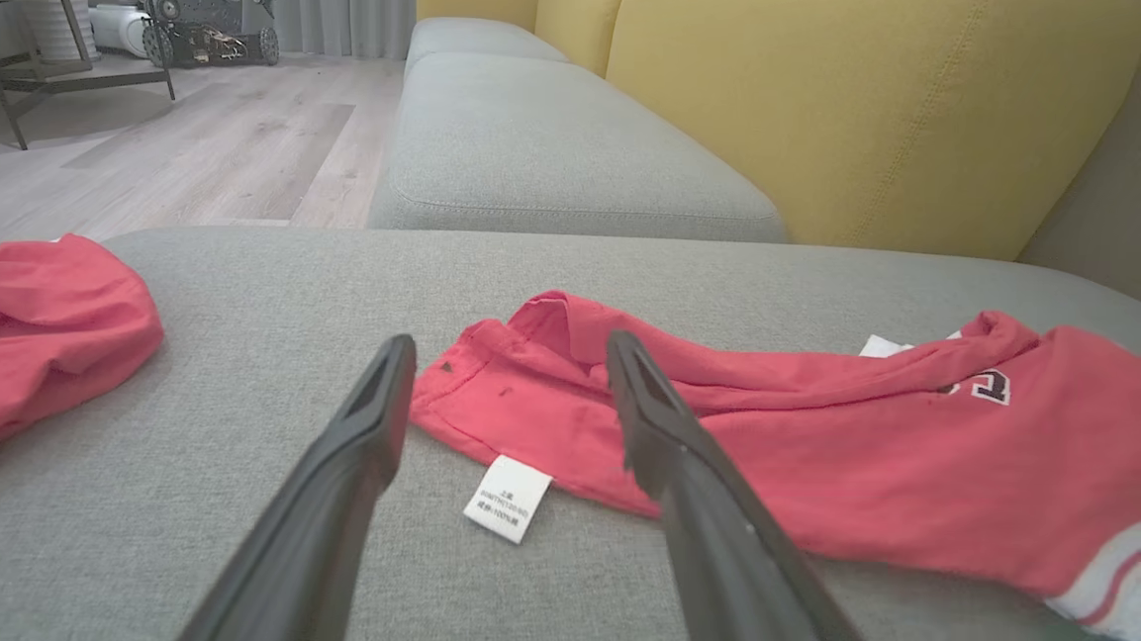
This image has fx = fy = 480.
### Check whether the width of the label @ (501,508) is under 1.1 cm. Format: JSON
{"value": false}

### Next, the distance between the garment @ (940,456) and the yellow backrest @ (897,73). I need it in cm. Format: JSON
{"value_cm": 55}

